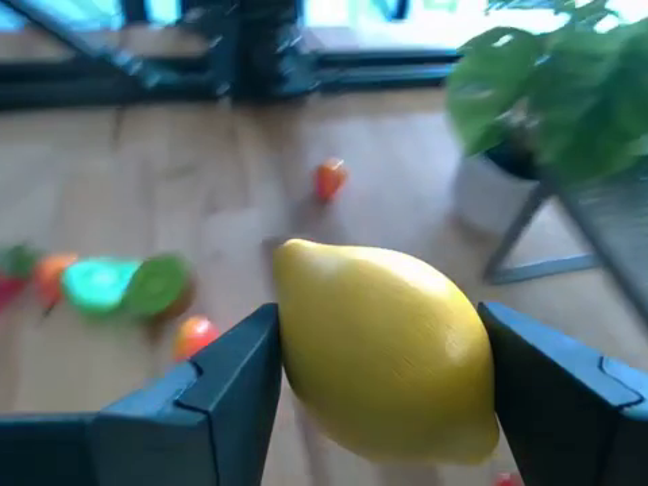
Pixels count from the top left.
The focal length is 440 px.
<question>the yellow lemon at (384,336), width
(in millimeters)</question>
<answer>42 mm</answer>
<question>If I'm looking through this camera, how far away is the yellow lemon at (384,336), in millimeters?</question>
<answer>83 mm</answer>
